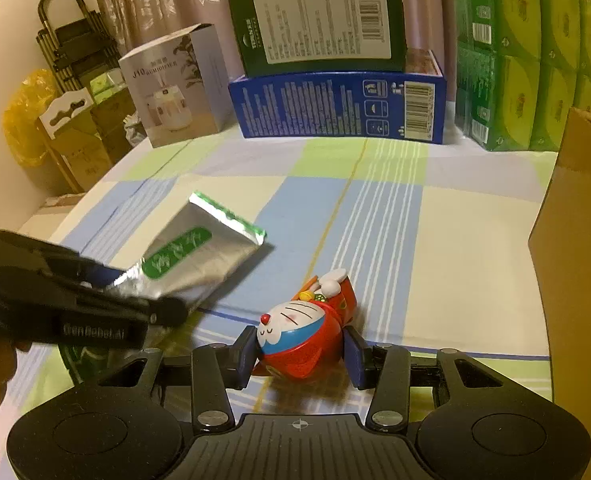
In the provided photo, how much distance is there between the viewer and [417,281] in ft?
0.665

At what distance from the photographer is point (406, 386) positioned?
6.7 centimetres

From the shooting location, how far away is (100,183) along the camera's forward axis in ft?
1.428

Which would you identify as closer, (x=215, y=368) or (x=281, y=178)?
(x=215, y=368)

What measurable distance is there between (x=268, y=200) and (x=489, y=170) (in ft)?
0.831

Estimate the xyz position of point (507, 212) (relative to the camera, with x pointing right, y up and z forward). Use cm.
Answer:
(20.4, 3.1, 23.5)

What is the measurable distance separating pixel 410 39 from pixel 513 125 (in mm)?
1009

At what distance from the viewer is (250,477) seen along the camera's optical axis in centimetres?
3.9

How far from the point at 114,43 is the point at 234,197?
189.1 centimetres

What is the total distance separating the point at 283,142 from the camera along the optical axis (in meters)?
0.389

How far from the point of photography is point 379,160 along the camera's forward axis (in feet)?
1.049

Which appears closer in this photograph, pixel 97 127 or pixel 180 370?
pixel 180 370

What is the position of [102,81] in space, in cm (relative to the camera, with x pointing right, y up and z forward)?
(-87.6, 74.1, 101.1)

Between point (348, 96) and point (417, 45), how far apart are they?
3.350ft

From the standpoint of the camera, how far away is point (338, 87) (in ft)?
1.071

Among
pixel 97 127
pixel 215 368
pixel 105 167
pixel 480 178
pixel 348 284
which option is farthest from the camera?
pixel 105 167

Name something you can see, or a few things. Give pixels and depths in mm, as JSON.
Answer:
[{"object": "dark green carton", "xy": [320, 26], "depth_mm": 277}]

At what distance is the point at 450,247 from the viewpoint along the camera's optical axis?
0.219m
